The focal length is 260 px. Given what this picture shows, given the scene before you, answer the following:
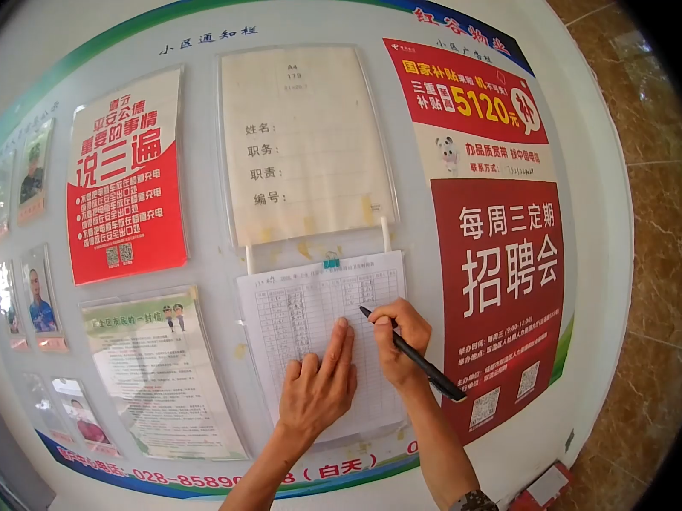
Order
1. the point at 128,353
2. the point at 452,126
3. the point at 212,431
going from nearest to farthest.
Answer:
the point at 128,353 < the point at 212,431 < the point at 452,126

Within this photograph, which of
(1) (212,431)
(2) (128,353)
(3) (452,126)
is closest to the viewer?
(2) (128,353)

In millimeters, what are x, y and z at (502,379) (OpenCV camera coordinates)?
(340, 246, 416)

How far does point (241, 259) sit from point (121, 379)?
0.274 meters

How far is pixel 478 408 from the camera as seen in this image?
0.406 meters

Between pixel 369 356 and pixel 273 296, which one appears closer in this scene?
pixel 273 296

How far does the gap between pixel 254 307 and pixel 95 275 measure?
0.800ft

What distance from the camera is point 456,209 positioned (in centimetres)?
37.0

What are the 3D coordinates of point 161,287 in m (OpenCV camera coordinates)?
(-0.225, 0.039, 0.271)

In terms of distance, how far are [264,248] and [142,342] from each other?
0.722 feet

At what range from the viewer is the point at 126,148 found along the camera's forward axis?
0.242 m

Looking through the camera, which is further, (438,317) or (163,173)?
(438,317)

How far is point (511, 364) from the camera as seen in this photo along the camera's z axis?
1.373 feet

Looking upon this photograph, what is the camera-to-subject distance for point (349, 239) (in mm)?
333

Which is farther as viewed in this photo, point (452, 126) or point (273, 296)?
point (452, 126)

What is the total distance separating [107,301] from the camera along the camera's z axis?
247 mm

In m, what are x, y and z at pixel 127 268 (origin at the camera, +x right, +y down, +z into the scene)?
(-0.277, 0.015, 0.257)

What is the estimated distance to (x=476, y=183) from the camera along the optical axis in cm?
38.0

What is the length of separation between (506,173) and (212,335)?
1.793ft

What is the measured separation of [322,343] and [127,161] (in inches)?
14.37

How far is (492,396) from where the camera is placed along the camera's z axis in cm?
41.2

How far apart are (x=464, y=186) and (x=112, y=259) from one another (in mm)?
528

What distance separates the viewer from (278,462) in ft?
0.823
